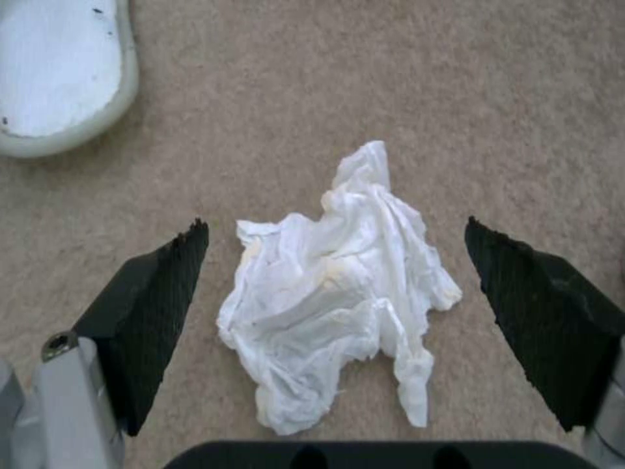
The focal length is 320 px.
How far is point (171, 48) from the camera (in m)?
0.223
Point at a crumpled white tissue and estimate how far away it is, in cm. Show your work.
Location: (333, 293)
Endpoints: (242, 365), (441, 261)
Span in the image = √((441 − 242)² + (365 − 261)²) = 225 px
Actual span ≈ 11.2 cm
Distance = focal length × actual span ÷ span in the image = 320 × 11.2 ÷ 225 = 15.9 cm
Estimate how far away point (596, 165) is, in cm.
21.4
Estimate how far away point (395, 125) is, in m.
0.214
